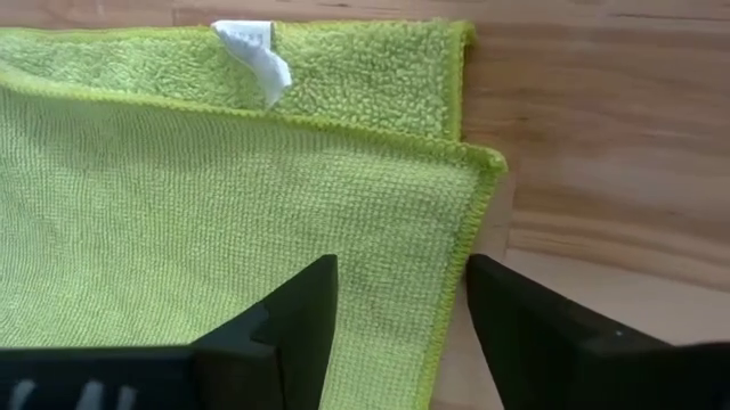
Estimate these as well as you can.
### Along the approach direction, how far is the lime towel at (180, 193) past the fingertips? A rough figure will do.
About 34 millimeters.

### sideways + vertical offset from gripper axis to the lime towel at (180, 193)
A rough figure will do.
Left by 81 millimeters, up by 13 millimeters.

